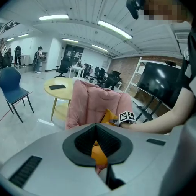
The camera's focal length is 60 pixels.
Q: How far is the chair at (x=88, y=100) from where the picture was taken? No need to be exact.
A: 0.5 metres
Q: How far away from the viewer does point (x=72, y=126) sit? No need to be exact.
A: 0.3 metres
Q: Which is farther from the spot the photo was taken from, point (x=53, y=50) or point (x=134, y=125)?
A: point (x=53, y=50)
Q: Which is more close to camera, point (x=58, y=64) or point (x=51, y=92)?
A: point (x=51, y=92)
